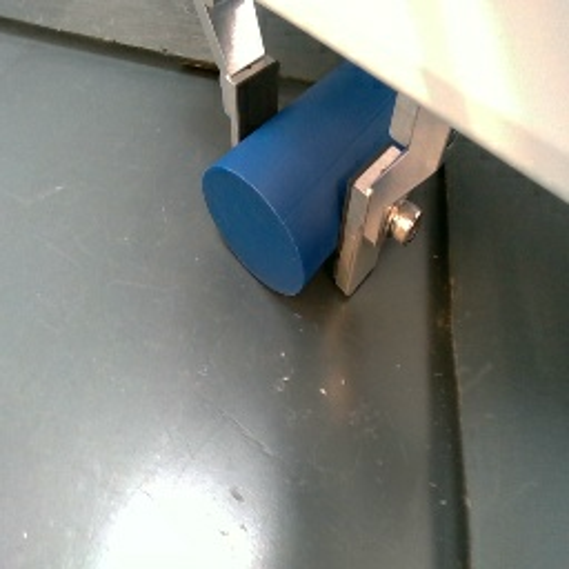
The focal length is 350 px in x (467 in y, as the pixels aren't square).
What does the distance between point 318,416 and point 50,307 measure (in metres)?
0.104

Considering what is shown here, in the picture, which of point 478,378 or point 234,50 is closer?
point 478,378

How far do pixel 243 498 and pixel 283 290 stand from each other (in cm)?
5.6

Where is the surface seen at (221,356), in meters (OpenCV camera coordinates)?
(-0.020, 0.018, 0.123)

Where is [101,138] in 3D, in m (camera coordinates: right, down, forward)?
(-0.091, -0.058, 0.179)

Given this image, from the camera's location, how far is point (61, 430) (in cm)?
10.9

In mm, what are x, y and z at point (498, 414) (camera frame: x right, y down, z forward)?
(62, 27, 97)

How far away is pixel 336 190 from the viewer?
124mm

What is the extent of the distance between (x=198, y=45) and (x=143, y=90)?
3.8 cm

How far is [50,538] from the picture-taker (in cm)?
9.6

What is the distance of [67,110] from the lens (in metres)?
0.190

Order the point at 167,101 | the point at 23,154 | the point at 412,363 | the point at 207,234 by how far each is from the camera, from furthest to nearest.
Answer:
the point at 167,101 > the point at 23,154 > the point at 207,234 > the point at 412,363

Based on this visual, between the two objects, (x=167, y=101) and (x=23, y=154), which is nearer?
(x=23, y=154)

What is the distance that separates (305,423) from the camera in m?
0.113

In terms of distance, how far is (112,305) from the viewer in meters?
0.132

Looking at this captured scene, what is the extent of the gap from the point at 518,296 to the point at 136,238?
0.467 feet

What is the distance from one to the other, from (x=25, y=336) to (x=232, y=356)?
0.246 feet

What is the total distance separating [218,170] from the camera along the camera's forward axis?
0.415 feet

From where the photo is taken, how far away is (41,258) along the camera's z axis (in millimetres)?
141

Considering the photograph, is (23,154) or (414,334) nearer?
(414,334)

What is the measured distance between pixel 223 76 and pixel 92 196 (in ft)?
0.241

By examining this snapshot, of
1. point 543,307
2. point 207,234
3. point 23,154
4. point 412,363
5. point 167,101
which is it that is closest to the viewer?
point 543,307

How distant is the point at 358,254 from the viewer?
0.123 m
